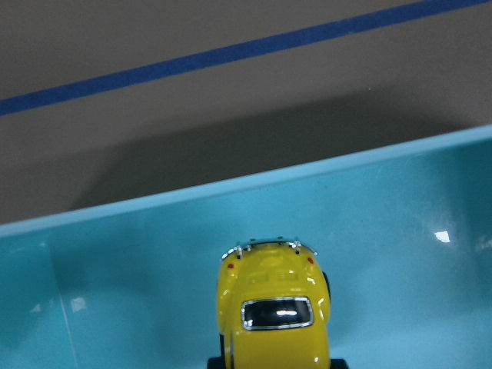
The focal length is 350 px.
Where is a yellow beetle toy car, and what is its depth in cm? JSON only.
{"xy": [272, 286], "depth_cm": 13.3}
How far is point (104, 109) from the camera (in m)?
0.228
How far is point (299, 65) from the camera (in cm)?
22.0
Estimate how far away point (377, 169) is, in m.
0.219
